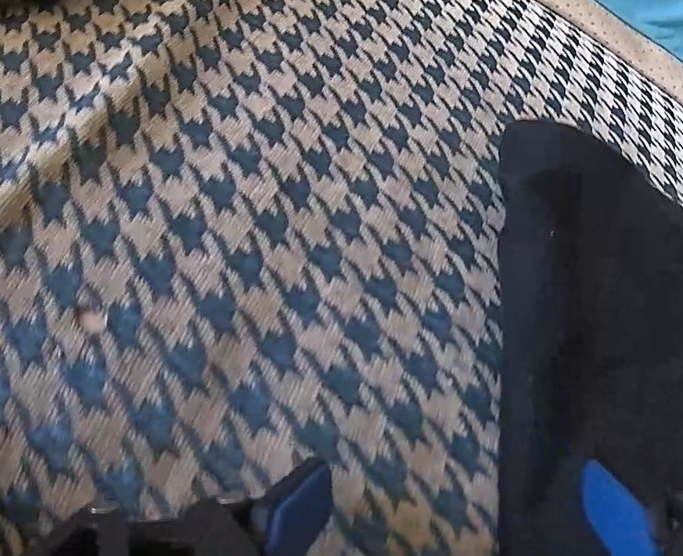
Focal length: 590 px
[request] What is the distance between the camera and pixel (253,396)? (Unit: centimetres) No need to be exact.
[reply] 18 cm from the camera.
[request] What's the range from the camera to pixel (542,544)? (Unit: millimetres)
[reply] That's 166 mm.
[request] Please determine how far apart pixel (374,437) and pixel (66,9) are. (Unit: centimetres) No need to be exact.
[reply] Looks like 25 cm.
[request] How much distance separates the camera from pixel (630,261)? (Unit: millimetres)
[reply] Approximately 249 mm.
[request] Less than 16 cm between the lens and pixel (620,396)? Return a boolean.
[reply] False
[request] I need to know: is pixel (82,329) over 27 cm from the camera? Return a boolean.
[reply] False
